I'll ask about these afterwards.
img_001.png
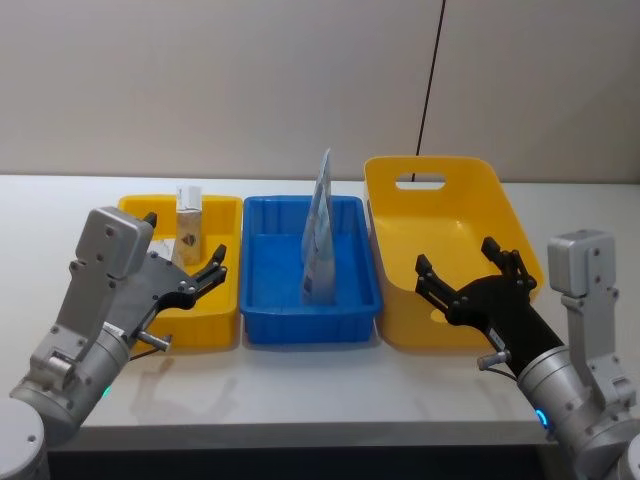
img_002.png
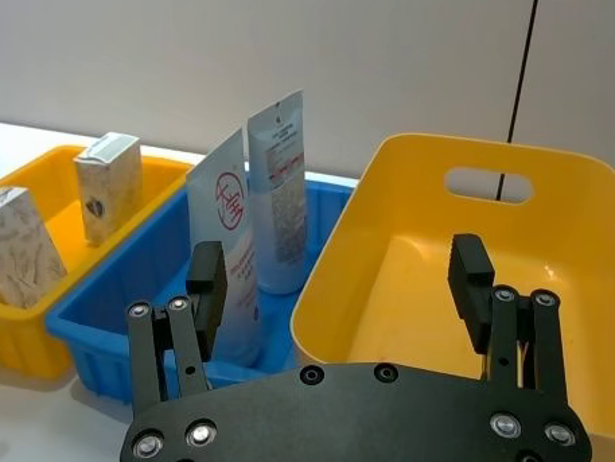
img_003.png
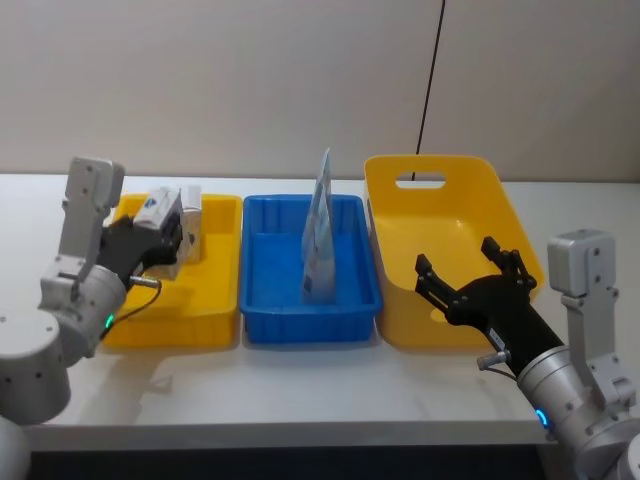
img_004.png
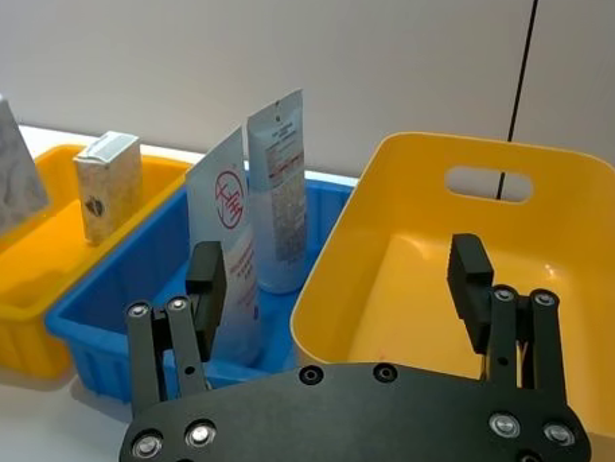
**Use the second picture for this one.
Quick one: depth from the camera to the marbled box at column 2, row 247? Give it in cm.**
About 39.9 cm.

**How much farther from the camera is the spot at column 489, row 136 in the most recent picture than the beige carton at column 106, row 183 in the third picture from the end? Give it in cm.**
13.0 cm.

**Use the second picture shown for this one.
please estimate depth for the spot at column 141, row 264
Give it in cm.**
About 43.7 cm.

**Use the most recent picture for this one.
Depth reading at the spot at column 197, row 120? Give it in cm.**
About 71.1 cm.

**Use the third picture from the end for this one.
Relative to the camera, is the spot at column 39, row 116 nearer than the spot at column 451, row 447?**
Nope.

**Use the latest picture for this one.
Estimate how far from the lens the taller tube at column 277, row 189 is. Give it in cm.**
About 41.1 cm.

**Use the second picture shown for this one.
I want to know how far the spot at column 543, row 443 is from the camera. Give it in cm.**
About 10.8 cm.

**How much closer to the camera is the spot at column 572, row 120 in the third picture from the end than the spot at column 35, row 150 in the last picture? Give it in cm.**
15.7 cm.

